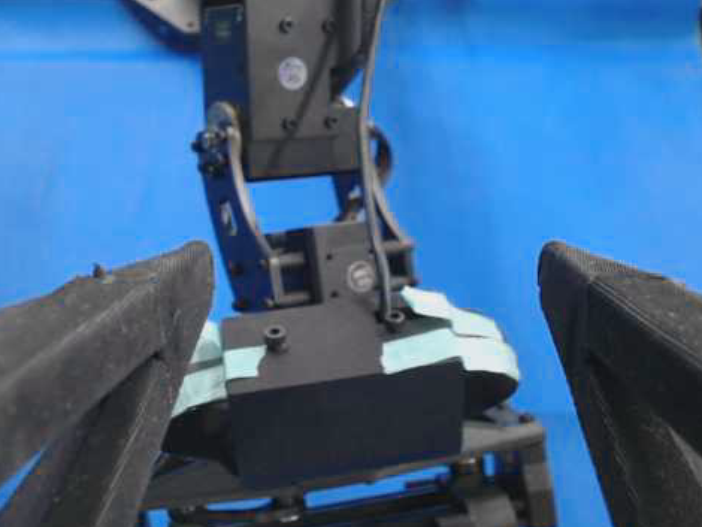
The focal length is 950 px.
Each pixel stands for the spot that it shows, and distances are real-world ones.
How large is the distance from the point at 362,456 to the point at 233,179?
0.286 ft

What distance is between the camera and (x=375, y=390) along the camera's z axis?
0.231 metres

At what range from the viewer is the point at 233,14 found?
270 millimetres

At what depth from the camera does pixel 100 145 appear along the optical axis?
0.545 m

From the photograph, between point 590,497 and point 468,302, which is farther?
point 468,302

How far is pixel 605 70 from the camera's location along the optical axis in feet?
2.015

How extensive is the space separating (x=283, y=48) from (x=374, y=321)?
0.084m

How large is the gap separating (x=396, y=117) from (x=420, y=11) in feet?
0.315

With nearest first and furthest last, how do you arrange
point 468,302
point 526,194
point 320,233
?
1. point 320,233
2. point 468,302
3. point 526,194

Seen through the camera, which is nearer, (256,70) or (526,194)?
(256,70)

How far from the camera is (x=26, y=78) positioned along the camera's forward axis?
1.891 ft

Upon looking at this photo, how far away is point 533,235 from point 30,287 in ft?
0.875

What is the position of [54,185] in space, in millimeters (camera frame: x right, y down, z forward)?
(-163, -43, 524)

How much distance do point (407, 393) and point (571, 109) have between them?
397 millimetres

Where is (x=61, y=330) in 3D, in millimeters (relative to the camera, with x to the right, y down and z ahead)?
(-35, 8, 114)

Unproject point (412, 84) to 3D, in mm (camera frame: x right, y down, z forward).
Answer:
(39, -112, 593)

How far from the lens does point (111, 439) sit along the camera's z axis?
136 millimetres

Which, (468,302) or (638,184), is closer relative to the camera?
(468,302)

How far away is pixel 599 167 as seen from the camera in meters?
0.557

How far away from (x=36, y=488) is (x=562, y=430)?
1.147ft

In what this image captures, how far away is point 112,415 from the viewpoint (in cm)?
13.8

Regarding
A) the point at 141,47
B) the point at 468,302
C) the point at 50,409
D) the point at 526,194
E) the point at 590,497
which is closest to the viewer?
the point at 50,409

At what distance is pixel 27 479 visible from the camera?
5.18 inches
